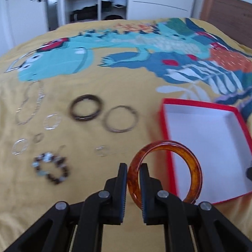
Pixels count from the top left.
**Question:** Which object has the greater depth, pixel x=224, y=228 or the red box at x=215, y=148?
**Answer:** the red box at x=215, y=148

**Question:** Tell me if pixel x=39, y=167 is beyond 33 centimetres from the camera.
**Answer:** no

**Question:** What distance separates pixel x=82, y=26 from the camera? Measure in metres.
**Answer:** approx. 0.776 metres

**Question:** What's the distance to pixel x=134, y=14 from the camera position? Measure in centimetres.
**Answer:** approx. 111.6 centimetres

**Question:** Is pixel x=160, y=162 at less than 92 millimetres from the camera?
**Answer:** no

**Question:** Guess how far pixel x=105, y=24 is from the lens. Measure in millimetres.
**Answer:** approx. 810 millimetres

